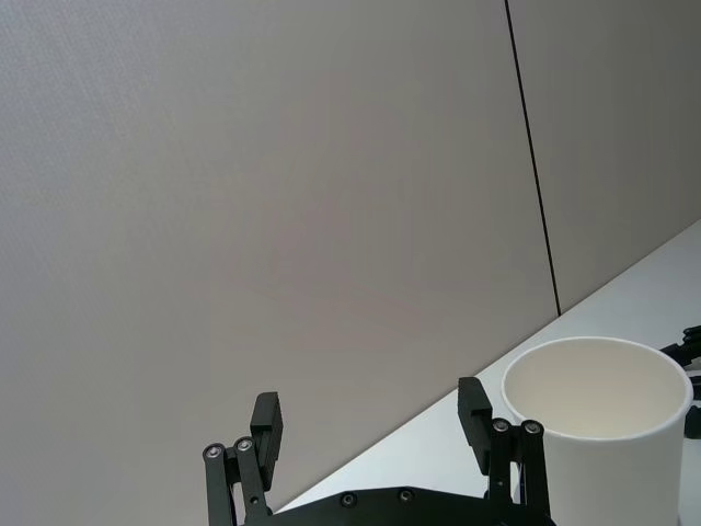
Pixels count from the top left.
distance camera the cup near (602, 418)
Report lengths in metres. Reply in plain English. Answer: Somewhere near 0.266 metres.
Find the depth of the spot at pixel (299, 255). Report lengths in metres. Reply in plain English. Answer: The depth is 0.343 metres.
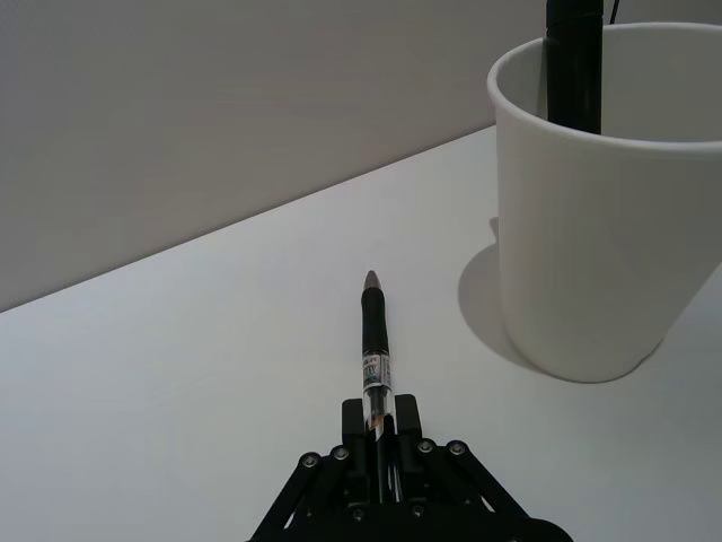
distance camera the slim pen near (373, 351)
Report lengths in metres. Reply in plain English. Answer: Somewhere near 0.190 metres.
Find the depth of the spot at pixel (351, 250). Report lengths in metres. Reply in plain English. Answer: The depth is 0.263 metres.
